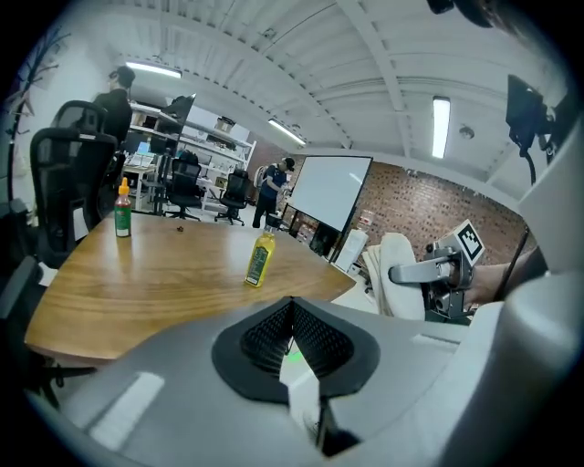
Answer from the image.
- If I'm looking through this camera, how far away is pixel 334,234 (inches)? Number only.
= 117.8
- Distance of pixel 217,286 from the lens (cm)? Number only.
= 31.0
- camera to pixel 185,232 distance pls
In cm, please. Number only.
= 47.3
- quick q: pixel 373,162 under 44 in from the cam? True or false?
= False.
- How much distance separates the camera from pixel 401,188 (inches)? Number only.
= 90.6
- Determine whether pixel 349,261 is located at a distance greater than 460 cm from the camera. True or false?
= False.
